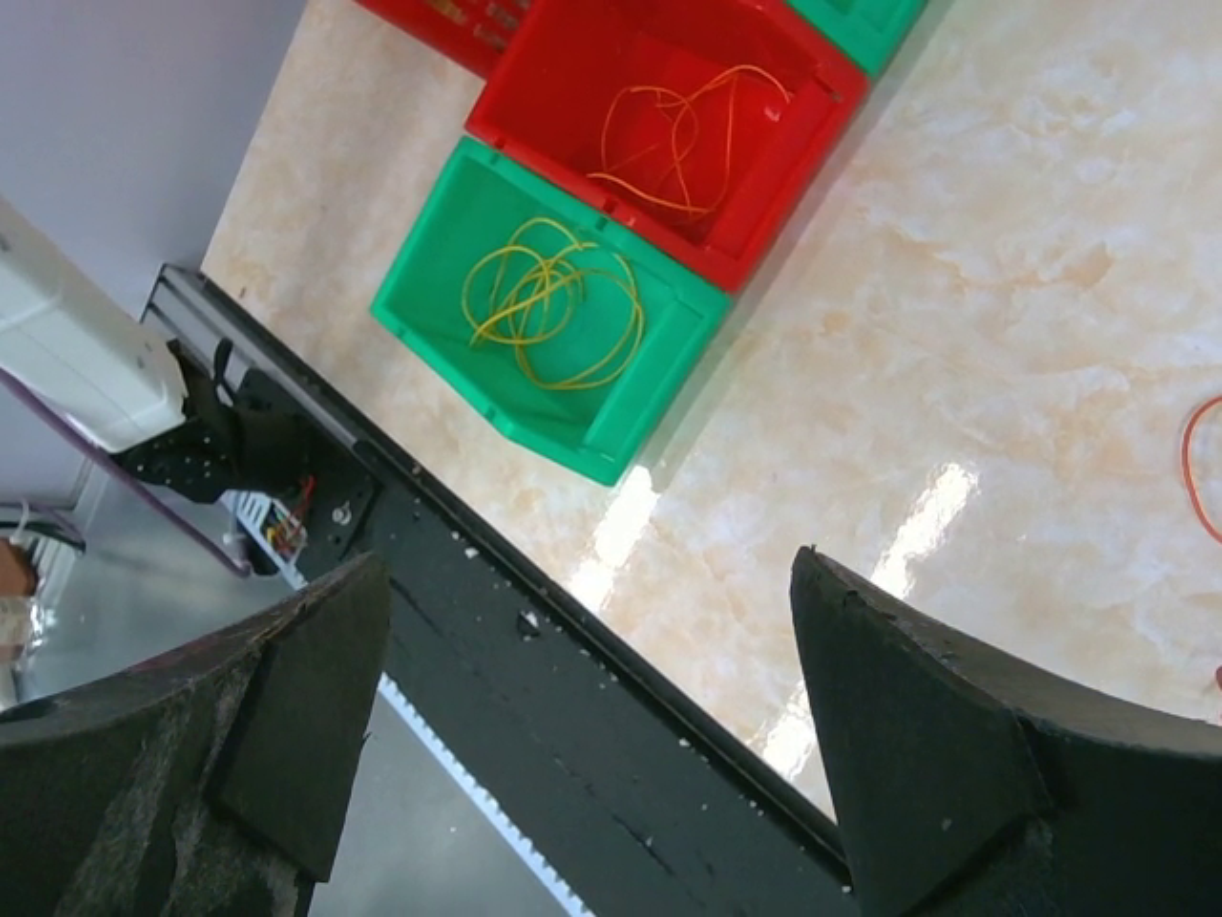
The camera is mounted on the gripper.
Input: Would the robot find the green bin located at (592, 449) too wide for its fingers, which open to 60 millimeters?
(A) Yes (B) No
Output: (A) Yes
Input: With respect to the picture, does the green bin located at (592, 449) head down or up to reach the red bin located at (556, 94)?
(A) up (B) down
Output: (A) up
